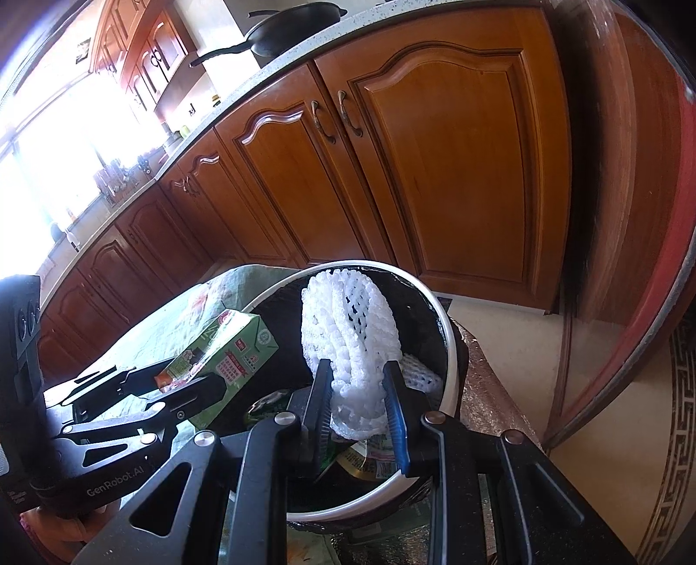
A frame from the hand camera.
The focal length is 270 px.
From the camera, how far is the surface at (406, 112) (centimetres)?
40.9

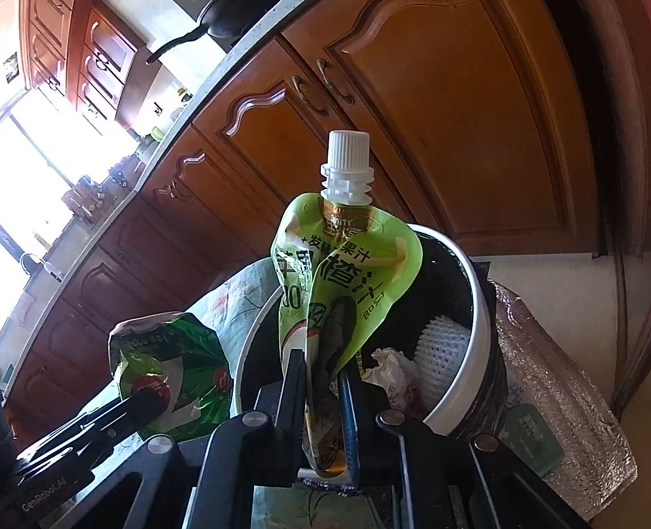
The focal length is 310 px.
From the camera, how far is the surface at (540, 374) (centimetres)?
34.0

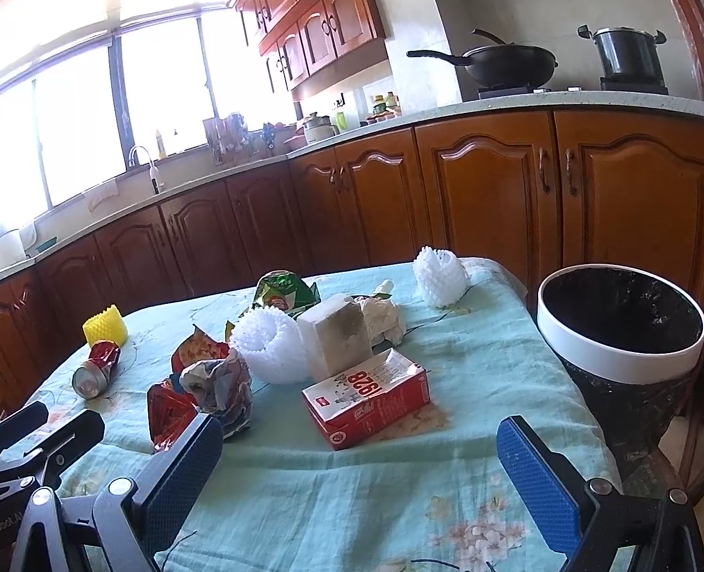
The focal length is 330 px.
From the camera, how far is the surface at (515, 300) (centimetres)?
34.5

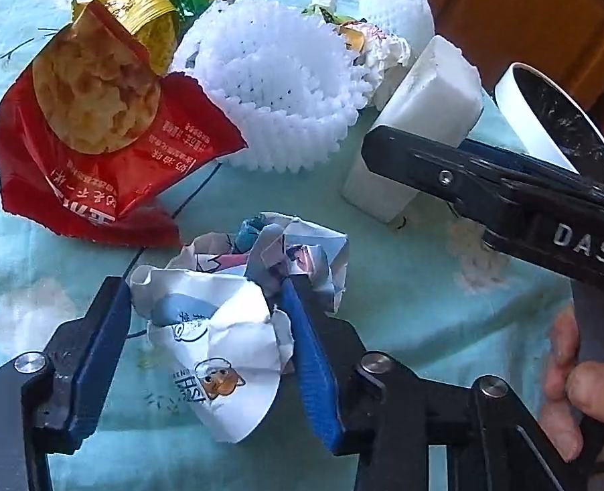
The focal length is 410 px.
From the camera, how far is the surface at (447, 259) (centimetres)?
20.7

